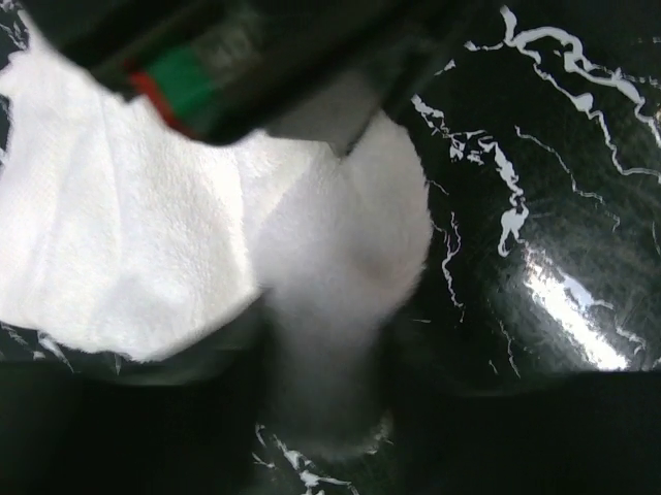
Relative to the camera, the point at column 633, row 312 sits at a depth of 160 mm.
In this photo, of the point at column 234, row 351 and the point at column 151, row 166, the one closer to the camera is the point at column 234, row 351.
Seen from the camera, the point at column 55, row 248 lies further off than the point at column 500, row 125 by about 46 mm.
